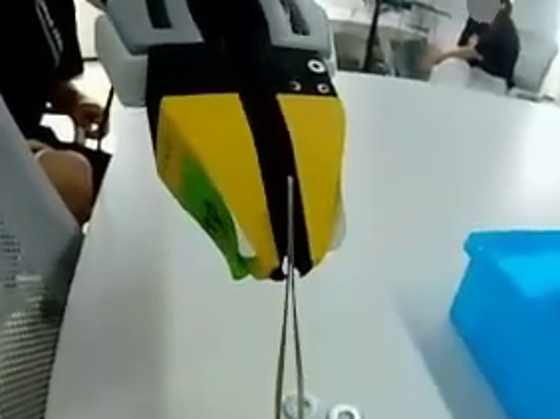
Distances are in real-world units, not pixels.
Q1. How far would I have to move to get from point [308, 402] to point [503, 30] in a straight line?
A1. Straight-line distance, point [308, 402] to point [503, 30]: 91 inches.

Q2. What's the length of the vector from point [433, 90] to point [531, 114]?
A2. The segment joining point [433, 90] and point [531, 114] has a length of 9 inches.

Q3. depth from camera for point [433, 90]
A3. The z-distance from the camera to point [433, 90] is 30 inches.

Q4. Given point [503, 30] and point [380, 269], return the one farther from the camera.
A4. Given point [503, 30] and point [380, 269], the farther one from the lens is point [503, 30].

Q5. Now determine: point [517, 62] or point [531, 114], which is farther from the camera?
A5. Seen from the camera, of point [517, 62] and point [531, 114] the further one is point [517, 62].

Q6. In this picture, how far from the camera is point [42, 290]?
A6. In this image, the depth of point [42, 290] is roughly 9 inches.

